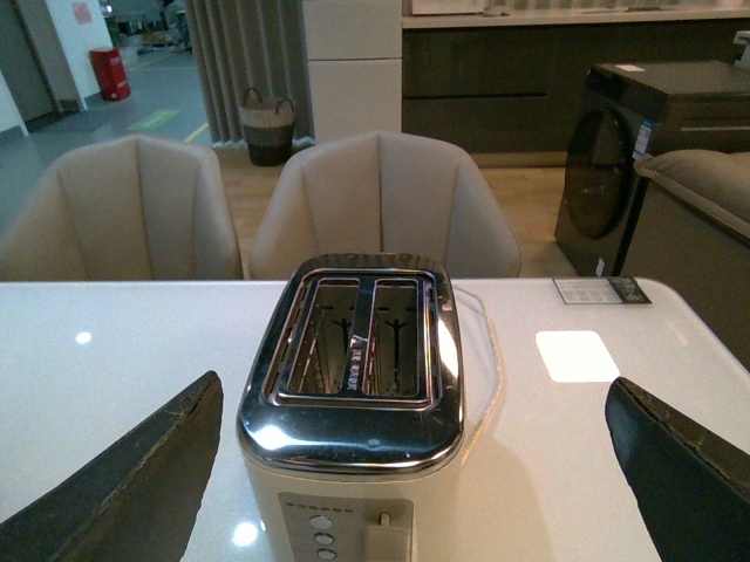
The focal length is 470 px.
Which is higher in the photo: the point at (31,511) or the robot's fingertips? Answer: the robot's fingertips
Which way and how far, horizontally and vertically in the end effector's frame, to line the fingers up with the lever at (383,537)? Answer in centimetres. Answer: 0.3 centimetres left, then 20.6 centimetres down
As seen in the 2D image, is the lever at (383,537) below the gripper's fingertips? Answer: yes
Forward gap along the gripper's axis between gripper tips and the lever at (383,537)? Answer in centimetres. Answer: 9.3 centimetres
